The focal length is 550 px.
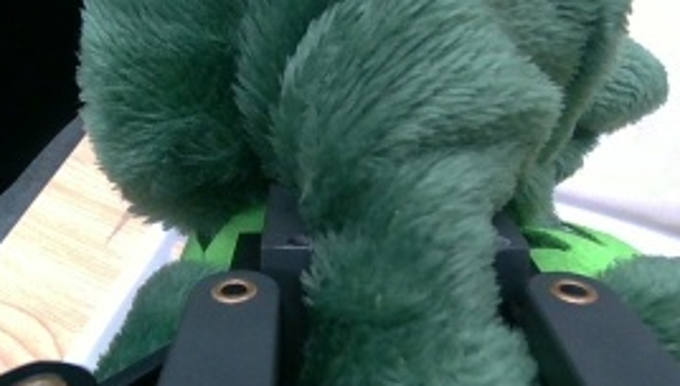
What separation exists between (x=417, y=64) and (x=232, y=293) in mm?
39

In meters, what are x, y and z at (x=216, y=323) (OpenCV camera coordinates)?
(-0.015, 0.016, 0.067)

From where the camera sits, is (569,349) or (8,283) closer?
(569,349)

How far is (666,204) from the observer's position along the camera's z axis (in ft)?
0.825

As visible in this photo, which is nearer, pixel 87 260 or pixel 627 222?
pixel 627 222

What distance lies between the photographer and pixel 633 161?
0.243m

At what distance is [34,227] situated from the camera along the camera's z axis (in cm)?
33.5

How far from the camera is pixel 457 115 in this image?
6.9cm

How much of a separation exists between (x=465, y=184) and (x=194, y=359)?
3.9cm

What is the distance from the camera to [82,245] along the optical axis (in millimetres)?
321

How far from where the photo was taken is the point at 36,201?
13.63 inches

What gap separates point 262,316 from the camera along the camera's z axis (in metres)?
0.068

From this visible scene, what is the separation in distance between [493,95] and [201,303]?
0.045 m

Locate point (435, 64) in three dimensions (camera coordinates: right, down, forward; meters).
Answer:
(0.012, -0.016, 0.069)

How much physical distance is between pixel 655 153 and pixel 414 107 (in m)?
0.206

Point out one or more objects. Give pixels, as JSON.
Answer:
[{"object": "plush", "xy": [386, 252]}]

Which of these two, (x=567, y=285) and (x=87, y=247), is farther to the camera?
(x=87, y=247)

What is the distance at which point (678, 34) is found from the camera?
0.324 meters
